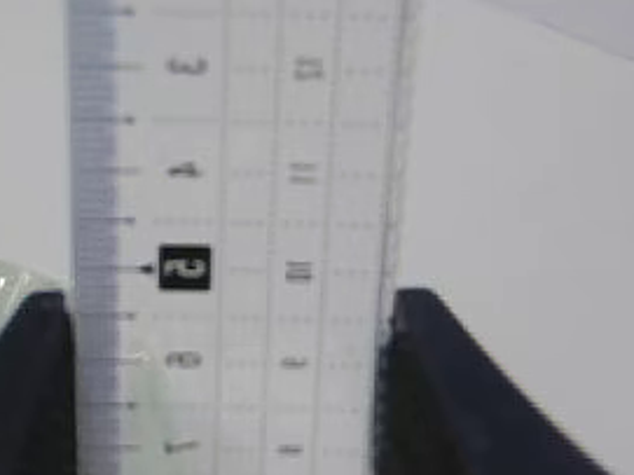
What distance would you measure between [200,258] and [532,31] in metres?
0.875

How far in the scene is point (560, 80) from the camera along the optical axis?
87.5cm

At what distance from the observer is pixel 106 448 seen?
0.384 feet

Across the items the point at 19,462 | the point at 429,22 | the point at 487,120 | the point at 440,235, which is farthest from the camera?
the point at 429,22

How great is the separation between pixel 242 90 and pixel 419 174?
62.7 cm

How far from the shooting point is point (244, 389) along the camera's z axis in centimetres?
11.5

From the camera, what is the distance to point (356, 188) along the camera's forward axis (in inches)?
4.23

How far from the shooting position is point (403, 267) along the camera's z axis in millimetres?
638

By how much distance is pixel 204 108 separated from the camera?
0.333 feet

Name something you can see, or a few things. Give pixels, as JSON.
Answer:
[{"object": "clear ruler", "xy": [235, 33]}]

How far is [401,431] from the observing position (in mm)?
106

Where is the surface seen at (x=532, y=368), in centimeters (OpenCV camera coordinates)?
(10.4, 6.2, 58.6)

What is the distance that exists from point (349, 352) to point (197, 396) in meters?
0.015

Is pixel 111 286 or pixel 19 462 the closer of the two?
pixel 19 462

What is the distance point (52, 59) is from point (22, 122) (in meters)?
0.090

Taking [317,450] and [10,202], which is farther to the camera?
[10,202]

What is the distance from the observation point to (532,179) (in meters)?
0.742

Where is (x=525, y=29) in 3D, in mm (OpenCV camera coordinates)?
(172, -171, 947)
